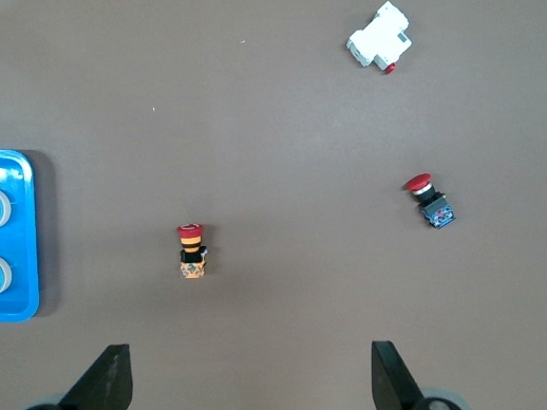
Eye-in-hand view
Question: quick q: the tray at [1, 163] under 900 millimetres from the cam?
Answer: yes

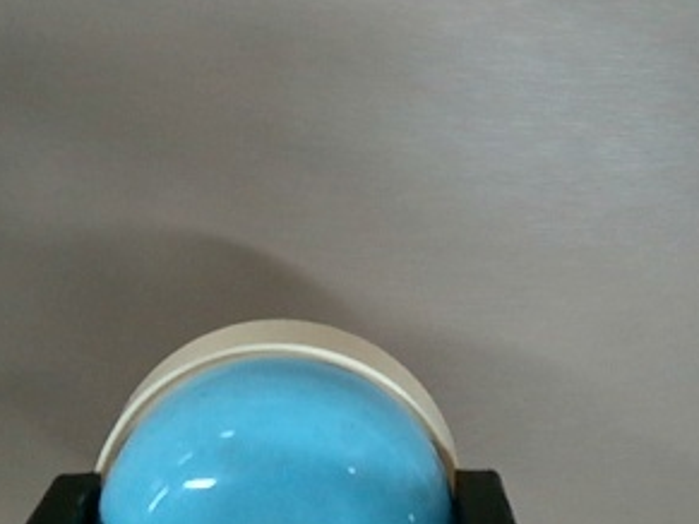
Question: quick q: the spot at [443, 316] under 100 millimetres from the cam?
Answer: no

